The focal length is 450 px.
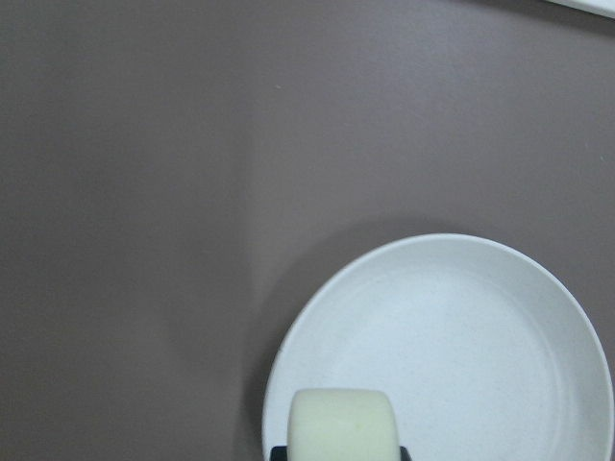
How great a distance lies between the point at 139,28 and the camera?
266mm

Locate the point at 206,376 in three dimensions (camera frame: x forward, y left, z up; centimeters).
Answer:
(24.8, 5.7, -7.9)

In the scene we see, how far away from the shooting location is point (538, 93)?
29.6 centimetres

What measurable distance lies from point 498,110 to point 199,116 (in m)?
0.190

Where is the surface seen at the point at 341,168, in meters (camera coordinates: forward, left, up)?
(0.273, -0.021, 0.039)

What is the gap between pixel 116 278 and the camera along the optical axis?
0.816ft

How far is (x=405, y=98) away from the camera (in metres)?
0.283

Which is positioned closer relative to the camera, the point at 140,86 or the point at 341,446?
the point at 341,446

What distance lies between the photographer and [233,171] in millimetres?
264

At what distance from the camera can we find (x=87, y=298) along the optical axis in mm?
246

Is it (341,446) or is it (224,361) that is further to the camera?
(224,361)

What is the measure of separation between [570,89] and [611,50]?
1.85 inches

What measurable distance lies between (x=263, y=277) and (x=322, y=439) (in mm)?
135

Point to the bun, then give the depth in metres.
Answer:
(344, 422), 0.136 metres

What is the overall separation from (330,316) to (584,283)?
0.170m

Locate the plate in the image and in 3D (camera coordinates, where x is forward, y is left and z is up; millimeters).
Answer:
(462,336), at (268, -93, -62)

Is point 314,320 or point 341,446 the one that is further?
point 314,320

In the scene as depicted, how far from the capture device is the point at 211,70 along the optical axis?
269 millimetres

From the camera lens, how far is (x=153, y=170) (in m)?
0.258
